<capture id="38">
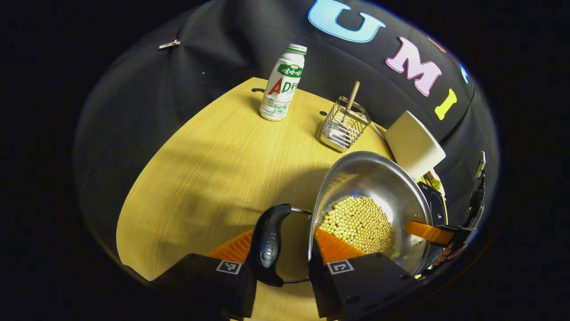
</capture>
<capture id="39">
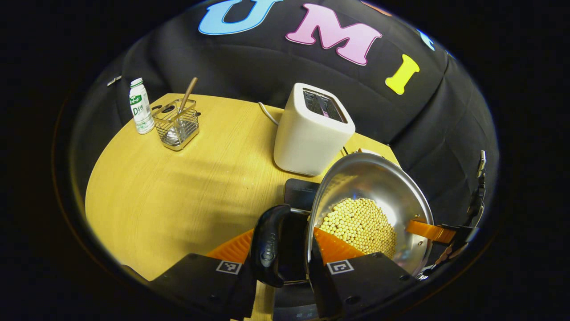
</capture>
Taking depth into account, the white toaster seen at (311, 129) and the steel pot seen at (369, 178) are 14.1 cm apart.
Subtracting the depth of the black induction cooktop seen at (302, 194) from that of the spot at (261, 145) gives 12.4 cm.
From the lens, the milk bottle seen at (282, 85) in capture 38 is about 22.5 cm away.
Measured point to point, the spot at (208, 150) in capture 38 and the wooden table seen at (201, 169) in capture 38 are 4.1 cm apart.
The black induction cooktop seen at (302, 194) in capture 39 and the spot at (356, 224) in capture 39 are 10.9 cm apart.
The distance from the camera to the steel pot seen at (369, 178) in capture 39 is 22.0 cm.
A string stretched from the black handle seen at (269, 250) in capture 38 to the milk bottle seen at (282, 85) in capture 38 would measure 27.2 cm.
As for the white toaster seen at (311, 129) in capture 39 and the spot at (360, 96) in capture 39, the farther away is the spot at (360, 96) in capture 39.
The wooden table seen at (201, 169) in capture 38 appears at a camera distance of 17.5 cm.
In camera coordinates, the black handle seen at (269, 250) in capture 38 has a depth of 8.3 cm.
